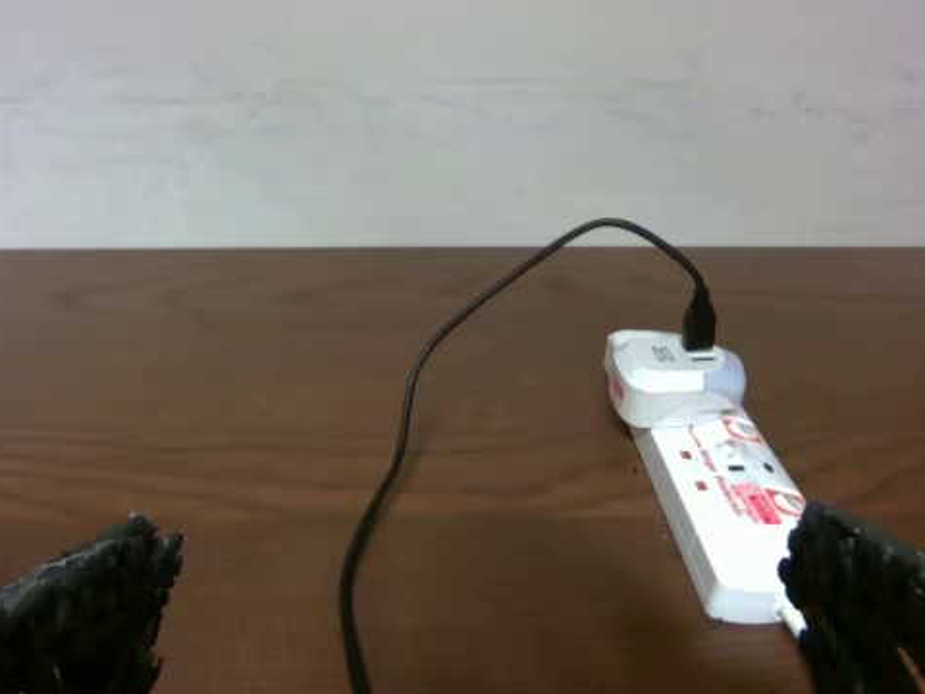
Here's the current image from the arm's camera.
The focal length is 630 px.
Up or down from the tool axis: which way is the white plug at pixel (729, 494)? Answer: down
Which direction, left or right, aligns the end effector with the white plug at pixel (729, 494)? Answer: right
